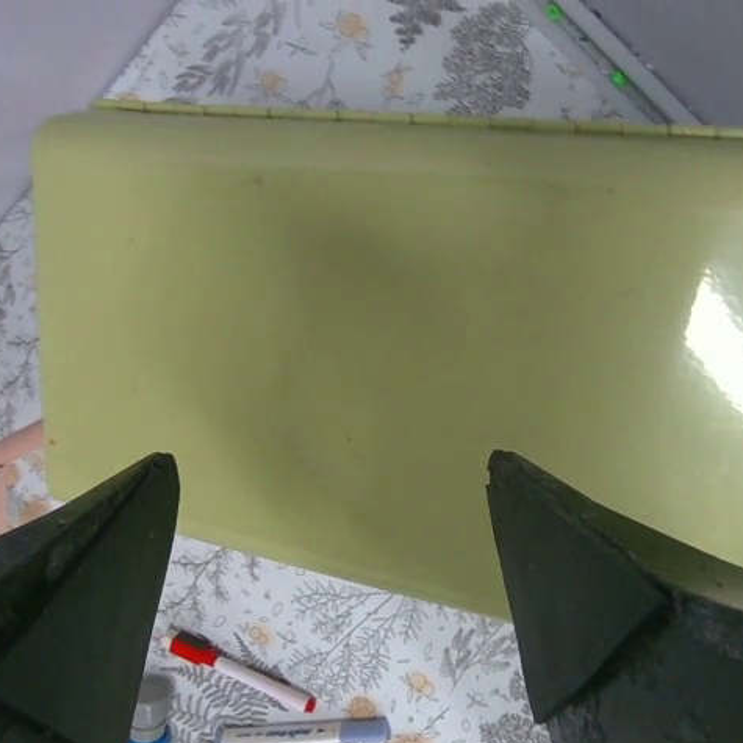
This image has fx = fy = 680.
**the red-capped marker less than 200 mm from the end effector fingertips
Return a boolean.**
False

